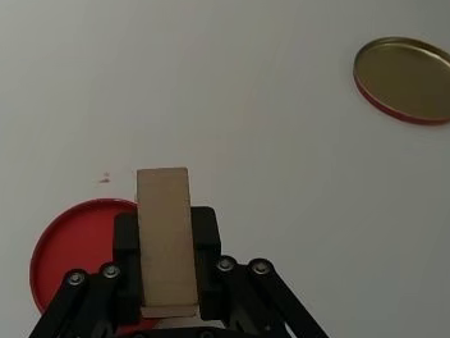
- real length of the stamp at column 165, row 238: 5 cm
